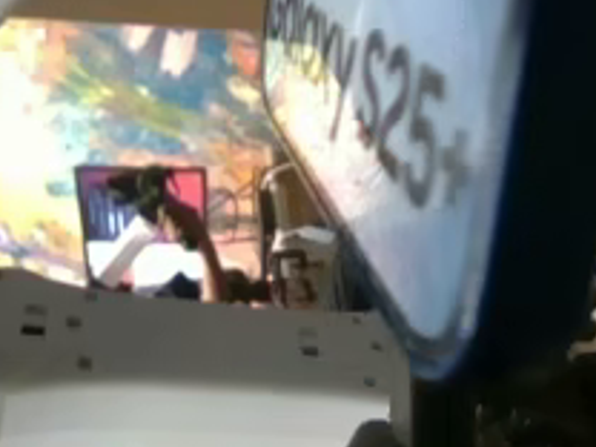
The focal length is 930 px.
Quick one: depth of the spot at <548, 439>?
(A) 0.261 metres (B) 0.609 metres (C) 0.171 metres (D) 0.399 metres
D

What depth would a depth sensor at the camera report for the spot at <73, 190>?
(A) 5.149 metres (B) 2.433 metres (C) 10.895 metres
B

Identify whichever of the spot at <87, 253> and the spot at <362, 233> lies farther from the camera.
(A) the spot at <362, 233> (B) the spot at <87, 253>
B

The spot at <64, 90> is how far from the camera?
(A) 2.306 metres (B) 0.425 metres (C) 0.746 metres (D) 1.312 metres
A

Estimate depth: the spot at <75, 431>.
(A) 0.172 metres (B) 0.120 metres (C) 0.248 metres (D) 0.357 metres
D

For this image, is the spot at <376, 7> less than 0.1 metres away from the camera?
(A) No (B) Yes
B

